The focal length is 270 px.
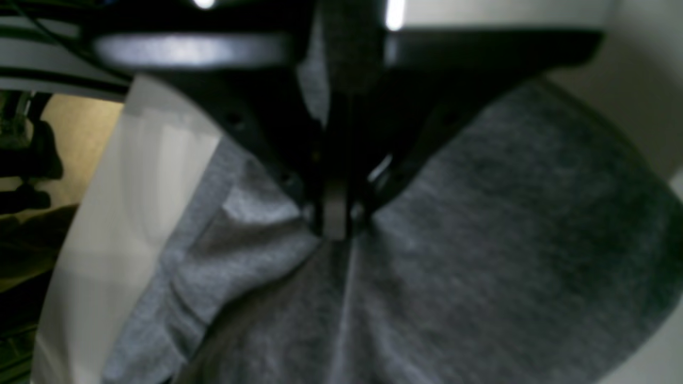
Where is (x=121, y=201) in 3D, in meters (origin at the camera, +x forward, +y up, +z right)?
(0.197, -0.007, -0.150)

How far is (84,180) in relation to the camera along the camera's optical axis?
125.2 centimetres

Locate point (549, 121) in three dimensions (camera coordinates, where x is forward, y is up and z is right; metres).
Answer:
(0.107, 0.026, 0.078)

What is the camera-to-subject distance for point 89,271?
0.219 meters

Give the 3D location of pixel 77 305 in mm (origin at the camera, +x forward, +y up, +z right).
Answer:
(230, -93, -214)

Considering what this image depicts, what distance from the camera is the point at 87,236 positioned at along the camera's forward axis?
215 mm

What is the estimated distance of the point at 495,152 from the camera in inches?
4.37

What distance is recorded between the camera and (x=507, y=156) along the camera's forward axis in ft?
0.361

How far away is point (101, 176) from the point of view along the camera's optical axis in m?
0.202

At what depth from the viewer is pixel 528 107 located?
0.109 metres

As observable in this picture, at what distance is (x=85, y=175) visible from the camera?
49.11 inches

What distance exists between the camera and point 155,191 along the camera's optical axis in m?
0.186
